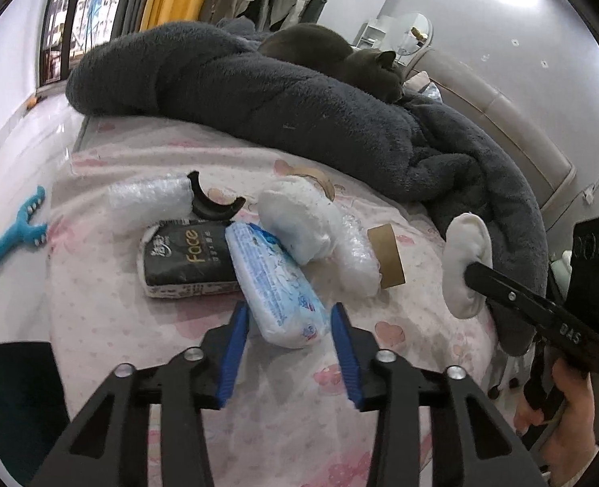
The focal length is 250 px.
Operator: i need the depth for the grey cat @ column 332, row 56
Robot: 34.6 cm from the camera.
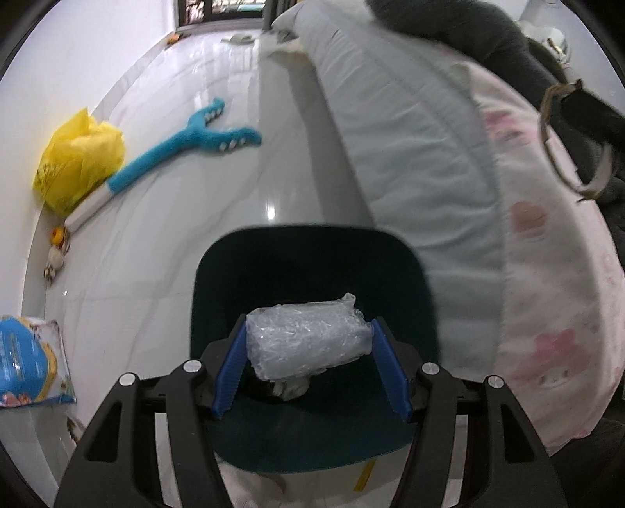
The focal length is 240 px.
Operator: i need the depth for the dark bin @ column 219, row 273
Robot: 21.9 cm from the camera.
